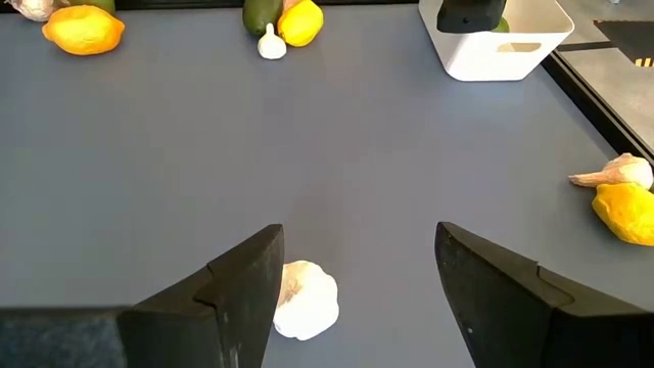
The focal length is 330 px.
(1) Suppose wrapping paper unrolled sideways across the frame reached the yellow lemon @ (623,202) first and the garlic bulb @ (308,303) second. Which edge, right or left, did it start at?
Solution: right
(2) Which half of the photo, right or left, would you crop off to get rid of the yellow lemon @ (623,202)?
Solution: right
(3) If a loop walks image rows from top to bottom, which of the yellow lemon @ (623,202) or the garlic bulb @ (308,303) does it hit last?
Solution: the garlic bulb
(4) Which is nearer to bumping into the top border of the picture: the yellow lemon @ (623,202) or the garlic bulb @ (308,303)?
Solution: the yellow lemon
